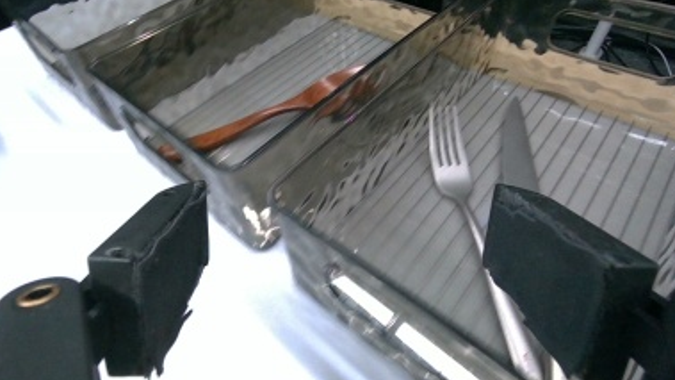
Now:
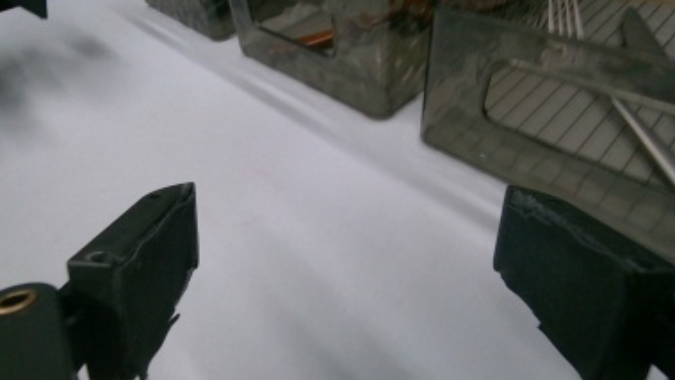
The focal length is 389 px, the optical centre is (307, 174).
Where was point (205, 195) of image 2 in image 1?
hidden
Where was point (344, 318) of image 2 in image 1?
out of view
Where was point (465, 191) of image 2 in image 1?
[326, 350]
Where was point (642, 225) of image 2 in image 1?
out of view
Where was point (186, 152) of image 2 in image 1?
hidden
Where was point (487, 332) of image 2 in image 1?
out of view
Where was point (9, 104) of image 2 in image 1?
out of view
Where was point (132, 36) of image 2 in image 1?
[27, 118]
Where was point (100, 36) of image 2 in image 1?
out of view
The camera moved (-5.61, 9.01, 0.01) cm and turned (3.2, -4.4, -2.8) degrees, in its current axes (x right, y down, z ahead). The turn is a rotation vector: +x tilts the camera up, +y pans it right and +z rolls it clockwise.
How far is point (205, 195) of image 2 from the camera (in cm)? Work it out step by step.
In image 1: hidden, so can't triangulate
Estimated depth ≈ 20.8 cm
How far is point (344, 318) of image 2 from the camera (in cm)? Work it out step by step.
In image 1: out of view, so can't triangulate
Estimated depth ≈ 15.0 cm
